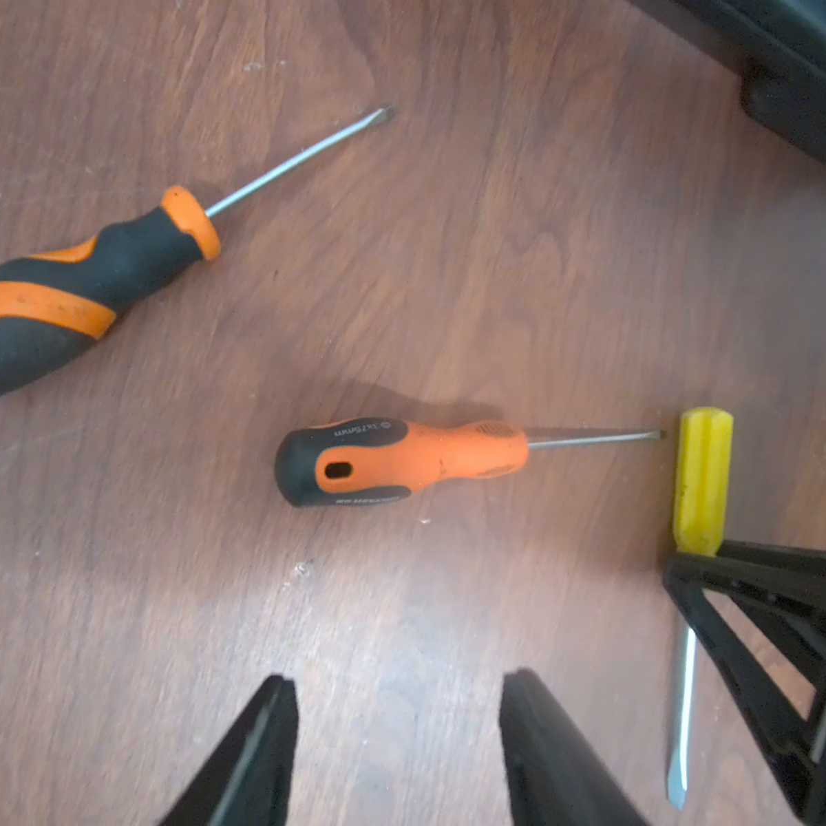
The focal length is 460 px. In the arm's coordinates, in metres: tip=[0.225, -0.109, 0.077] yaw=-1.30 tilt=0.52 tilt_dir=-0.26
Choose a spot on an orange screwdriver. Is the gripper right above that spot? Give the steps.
Orange screwdriver: pixel (361, 460)
Where the gripper would land: (348, 575)
Gap right in the picture: about 0.000 m
Gap up in the picture: about 0.041 m
Picture right, in the arm's axes = (cos(yaw), sin(yaw)) = (cos(-1.30), sin(-1.30)) = (0.267, -0.964)
Picture up, in the arm's axes = (-sin(yaw), cos(yaw)) = (0.964, 0.267)
Move = gap right * picture right + gap up * picture up = 0.000 * (0.267, -0.964) + 0.041 * (0.964, 0.267) = (0.040, 0.011) m
Target = tip + move = (0.225, -0.109) + (0.040, 0.011) = (0.265, -0.098) m
Length of the move = sqrt(0.040^2 + 0.011^2) = 0.041 m
Lined up (within 0.02 m)? 0.041 >= 0.02, so no
